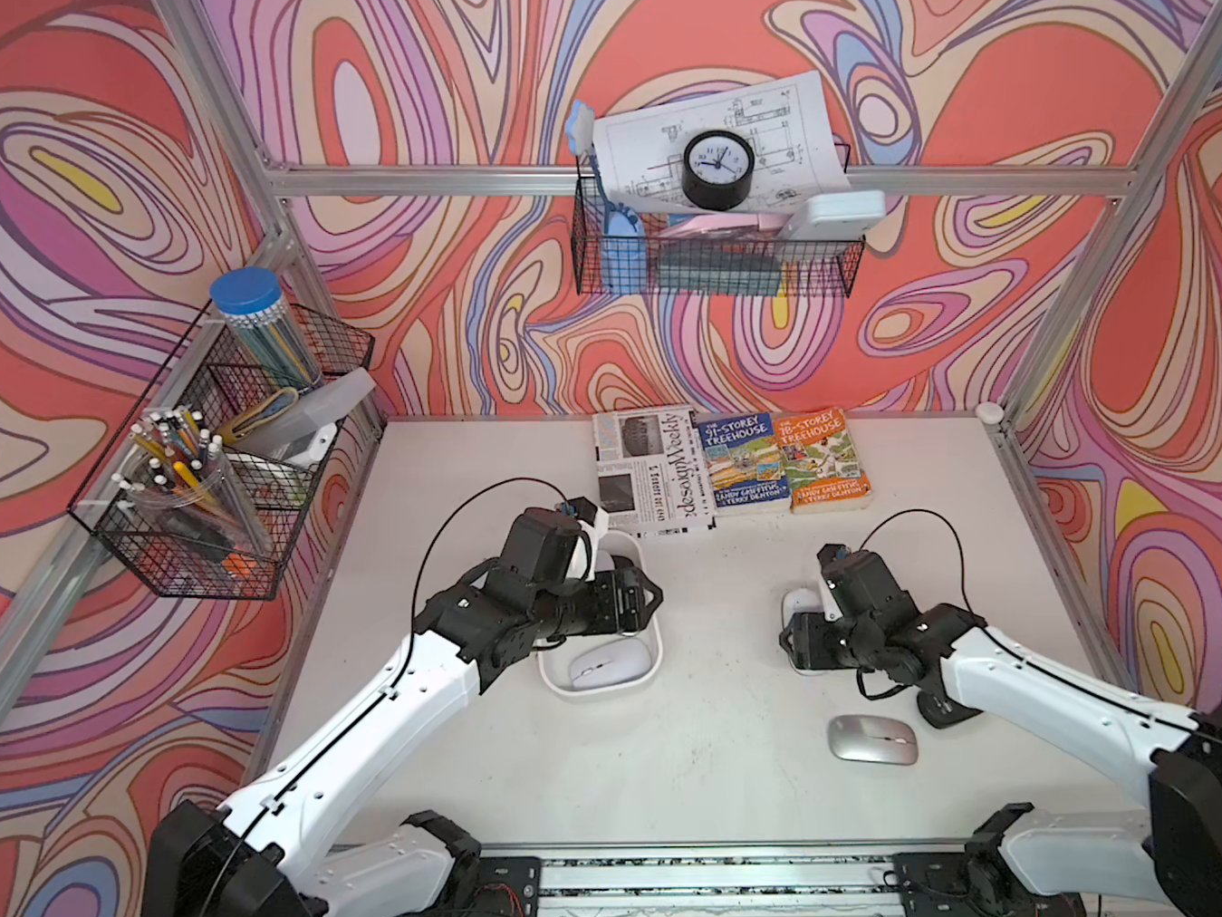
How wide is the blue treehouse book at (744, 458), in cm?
13.4
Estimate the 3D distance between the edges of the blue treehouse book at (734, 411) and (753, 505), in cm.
19.2
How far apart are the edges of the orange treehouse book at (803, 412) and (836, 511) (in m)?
0.204
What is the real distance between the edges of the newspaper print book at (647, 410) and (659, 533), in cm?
24.8
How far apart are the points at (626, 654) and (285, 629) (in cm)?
51.4
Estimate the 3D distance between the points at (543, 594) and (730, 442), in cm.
59.9
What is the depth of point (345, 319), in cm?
108.8
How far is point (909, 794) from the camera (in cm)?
83.5
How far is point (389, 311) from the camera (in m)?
1.087
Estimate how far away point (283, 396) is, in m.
0.765
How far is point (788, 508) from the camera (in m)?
1.083
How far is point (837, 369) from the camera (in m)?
1.198
